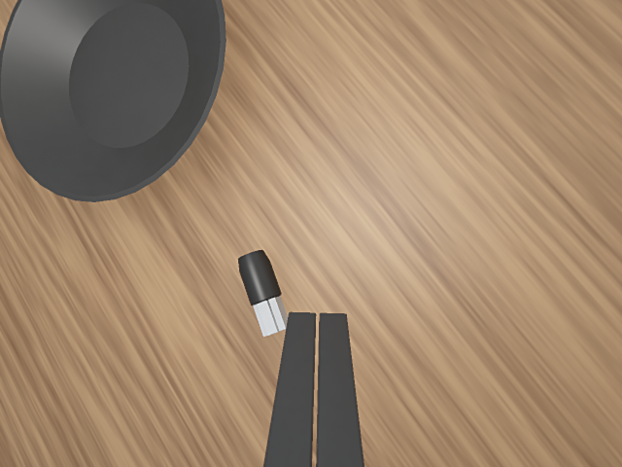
From the lens, the plate at pixel (108, 89) is about 22.5 cm away.
Of the pair the spot at pixel (94, 127) and the spot at pixel (437, 375), the one farther out is the spot at pixel (94, 127).
The distance from the plug at pixel (262, 291) to the spot at pixel (94, 127) is 13.8 cm.
The spot at pixel (61, 225) is at a depth of 23.6 cm.
